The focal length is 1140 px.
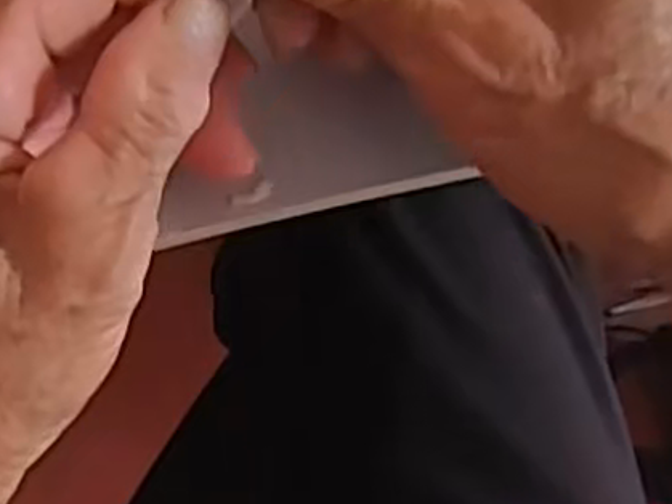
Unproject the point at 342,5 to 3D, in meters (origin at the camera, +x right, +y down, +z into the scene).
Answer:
(0.001, -0.045, 0.211)

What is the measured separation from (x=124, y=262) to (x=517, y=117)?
2.94 inches

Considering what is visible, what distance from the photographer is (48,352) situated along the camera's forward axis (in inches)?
7.74

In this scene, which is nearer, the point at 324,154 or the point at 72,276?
the point at 72,276

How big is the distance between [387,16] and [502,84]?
0.077 ft

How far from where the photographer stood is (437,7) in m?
0.208

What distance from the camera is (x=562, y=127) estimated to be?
212mm

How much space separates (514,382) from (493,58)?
23.4 cm

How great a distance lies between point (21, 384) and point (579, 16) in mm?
117

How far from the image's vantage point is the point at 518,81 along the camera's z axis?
210mm

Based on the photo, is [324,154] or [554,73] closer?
[554,73]

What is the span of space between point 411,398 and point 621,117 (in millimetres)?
222

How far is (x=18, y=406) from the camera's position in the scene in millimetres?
198

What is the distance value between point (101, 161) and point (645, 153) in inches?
3.73

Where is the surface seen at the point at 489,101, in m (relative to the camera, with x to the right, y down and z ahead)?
(0.026, -0.027, 0.213)

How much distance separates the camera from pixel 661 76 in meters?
0.213

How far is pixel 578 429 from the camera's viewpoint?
43.5 cm

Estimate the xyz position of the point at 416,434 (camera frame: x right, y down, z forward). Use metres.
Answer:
(0.026, 0.064, 0.414)

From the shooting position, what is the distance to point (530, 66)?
0.210 metres

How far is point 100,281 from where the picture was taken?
0.195m
